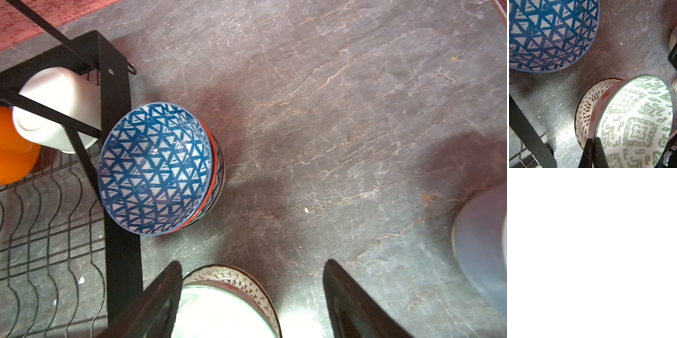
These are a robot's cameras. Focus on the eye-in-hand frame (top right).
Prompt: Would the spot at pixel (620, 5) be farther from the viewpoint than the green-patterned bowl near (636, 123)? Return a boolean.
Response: true

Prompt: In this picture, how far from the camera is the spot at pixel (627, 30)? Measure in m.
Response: approximately 0.226 metres

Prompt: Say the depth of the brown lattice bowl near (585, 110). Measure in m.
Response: approximately 0.161 metres

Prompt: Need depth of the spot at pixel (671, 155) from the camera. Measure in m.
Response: approximately 0.264 metres

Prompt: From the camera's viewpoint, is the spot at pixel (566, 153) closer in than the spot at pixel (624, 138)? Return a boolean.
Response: false

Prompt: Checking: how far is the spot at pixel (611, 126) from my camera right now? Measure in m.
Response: approximately 0.156 metres

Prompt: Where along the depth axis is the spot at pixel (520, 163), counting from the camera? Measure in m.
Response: approximately 0.171 metres

